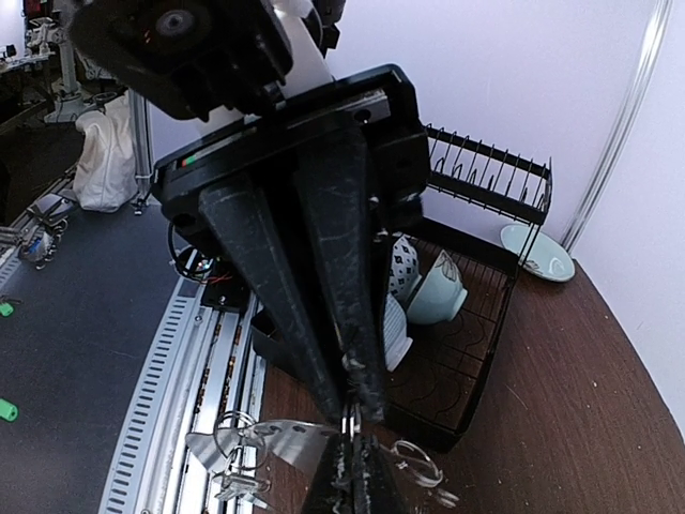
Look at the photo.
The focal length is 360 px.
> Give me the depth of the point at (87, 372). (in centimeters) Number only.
36.8
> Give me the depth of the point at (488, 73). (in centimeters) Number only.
59.7
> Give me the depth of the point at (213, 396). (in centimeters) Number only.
39.2
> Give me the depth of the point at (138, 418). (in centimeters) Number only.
34.4
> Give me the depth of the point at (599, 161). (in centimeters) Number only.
70.2
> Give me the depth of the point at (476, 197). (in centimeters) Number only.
39.9
